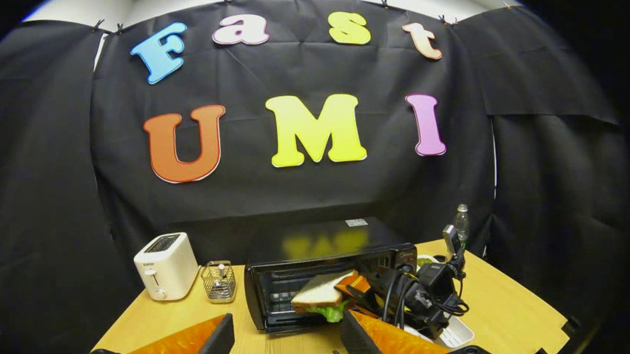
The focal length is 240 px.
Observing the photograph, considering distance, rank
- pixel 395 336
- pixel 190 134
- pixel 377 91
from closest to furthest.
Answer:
pixel 395 336 < pixel 190 134 < pixel 377 91

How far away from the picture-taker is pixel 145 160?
66.7 centimetres

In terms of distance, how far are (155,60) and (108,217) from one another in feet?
2.33

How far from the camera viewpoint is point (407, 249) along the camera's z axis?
386 millimetres

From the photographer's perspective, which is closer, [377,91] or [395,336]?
[395,336]

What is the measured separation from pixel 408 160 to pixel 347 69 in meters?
0.45

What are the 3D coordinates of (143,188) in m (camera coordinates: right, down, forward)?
(-0.592, 0.020, 0.665)

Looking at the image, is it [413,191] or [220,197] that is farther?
[413,191]

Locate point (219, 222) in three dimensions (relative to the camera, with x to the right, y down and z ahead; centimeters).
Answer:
(-31.3, 16.2, 71.7)

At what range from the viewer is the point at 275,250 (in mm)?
410

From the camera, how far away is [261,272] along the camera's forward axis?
0.35 metres

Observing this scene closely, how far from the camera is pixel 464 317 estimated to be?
346 mm

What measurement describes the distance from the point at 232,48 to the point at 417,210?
3.238 ft

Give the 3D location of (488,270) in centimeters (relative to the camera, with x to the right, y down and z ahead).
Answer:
(54.5, 28.3, 52.6)

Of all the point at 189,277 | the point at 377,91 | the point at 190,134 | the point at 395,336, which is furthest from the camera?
the point at 377,91

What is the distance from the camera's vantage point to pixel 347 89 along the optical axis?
0.81 metres

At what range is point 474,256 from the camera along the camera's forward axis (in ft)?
2.05

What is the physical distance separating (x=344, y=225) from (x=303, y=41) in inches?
30.54

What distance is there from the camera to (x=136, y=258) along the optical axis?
427 millimetres

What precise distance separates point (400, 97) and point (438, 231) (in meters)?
0.64

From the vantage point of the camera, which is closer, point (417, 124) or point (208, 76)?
point (208, 76)

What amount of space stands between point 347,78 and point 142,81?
0.77 meters

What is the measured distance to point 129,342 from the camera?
0.839ft
